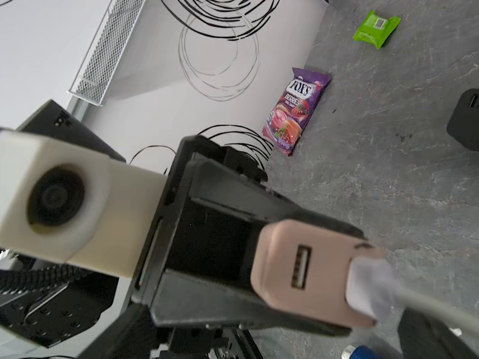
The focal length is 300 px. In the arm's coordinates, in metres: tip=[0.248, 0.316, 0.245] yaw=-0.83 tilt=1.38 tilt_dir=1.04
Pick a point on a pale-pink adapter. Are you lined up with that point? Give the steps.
Pale-pink adapter: at (303, 272)
Spot straight below the gripper: (279, 316)
Error right in the picture: about 0.012 m
Error up in the picture: about 0.010 m
Picture right, in the arm's axes = (cos(yaw), sin(yaw)) = (cos(-0.83), sin(-0.83)) = (0.675, -0.738)
Picture up, in the arm's axes = (-sin(yaw), cos(yaw)) = (0.738, 0.675)
Move = error right * picture right + error up * picture up = 0.012 * (0.675, -0.738) + 0.010 * (0.738, 0.675) = (0.015, -0.002) m
New position = tip + move = (0.248, 0.316) + (0.015, -0.002) = (0.263, 0.314) m
Distance to move = sqrt(0.015^2 + (-0.002)^2) = 0.015 m
Lined up (within 0.02 m)? 0.015 < 0.02, so yes
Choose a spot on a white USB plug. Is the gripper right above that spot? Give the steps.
White USB plug: at (367, 289)
Spot straight below the gripper: (279, 316)
Error right in the picture: about 0.020 m
Error up in the picture: about 0.006 m
Picture right, in the arm's axes = (cos(yaw), sin(yaw)) = (cos(-0.83), sin(-0.83)) = (0.675, -0.738)
Picture up, in the arm's axes = (-sin(yaw), cos(yaw)) = (0.738, 0.675)
Move = error right * picture right + error up * picture up = 0.020 * (0.675, -0.738) + 0.006 * (0.738, 0.675) = (0.018, -0.011) m
New position = tip + move = (0.248, 0.316) + (0.018, -0.011) = (0.266, 0.305) m
Distance to move = sqrt(0.018^2 + (-0.011)^2) = 0.021 m
Lined up (within 0.02 m)? 0.021 >= 0.02, so no
